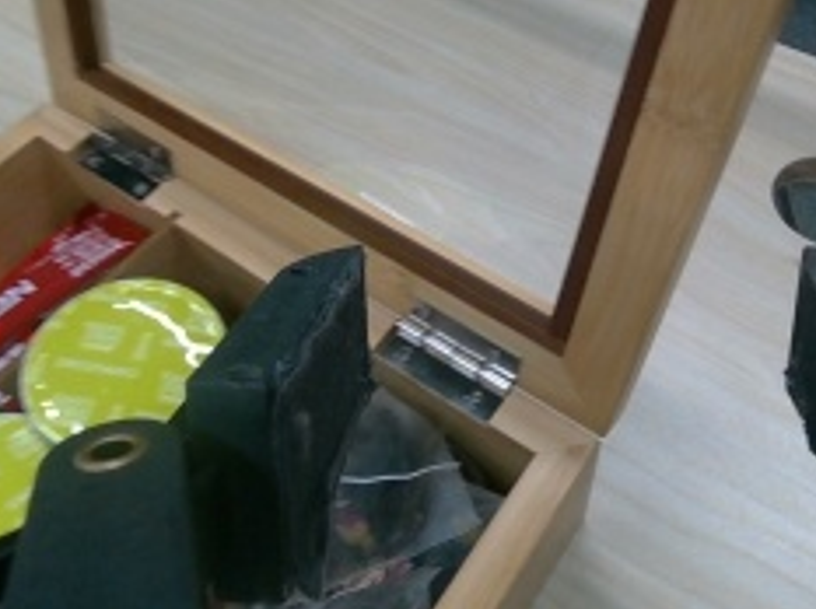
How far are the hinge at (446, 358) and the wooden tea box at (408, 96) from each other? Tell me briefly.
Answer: Straight line: 72mm.
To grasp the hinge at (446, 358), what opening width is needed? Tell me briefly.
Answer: About 19mm, judging by the image.
